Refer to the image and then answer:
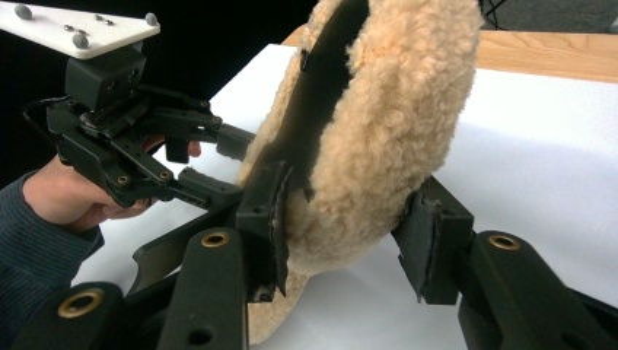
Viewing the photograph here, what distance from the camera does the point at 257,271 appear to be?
0.076 meters

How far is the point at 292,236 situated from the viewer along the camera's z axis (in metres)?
0.093

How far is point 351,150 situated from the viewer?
0.277 feet

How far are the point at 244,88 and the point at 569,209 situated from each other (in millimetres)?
443

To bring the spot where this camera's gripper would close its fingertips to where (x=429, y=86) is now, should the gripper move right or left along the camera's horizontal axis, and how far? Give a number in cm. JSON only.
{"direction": "right", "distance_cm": 2.1}

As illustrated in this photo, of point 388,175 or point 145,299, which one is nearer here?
point 145,299

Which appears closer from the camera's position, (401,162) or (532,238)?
(401,162)

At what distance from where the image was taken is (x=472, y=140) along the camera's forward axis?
285 millimetres

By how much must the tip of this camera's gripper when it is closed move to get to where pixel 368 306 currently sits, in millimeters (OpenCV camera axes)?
(36, 93, 125)

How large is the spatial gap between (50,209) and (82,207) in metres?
0.022

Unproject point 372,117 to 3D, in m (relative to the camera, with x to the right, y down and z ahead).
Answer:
(0.016, -0.015, 0.081)

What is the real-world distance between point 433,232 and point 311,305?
0.662 ft

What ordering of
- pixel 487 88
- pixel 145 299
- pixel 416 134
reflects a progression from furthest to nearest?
pixel 487 88 → pixel 416 134 → pixel 145 299

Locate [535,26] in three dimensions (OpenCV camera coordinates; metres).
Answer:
(0.895, -0.582, 1.238)

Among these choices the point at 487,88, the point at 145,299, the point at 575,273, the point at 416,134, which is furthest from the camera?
the point at 487,88

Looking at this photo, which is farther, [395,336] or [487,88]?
[487,88]

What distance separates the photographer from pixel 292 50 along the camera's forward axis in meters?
0.527

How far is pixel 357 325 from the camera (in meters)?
0.232

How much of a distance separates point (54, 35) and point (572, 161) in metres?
0.346

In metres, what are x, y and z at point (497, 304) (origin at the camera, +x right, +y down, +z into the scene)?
(0.034, 0.023, 0.056)

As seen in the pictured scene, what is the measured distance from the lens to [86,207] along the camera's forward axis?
25.1 cm

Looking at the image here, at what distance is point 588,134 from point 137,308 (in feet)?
1.045

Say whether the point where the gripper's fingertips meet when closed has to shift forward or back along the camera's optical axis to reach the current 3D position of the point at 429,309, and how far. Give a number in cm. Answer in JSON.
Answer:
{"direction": "forward", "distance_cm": 10.7}

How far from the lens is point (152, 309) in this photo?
0.063 metres

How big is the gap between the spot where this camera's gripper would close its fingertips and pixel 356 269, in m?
0.164

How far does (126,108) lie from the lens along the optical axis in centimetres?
21.4

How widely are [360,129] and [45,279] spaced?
31.0 centimetres
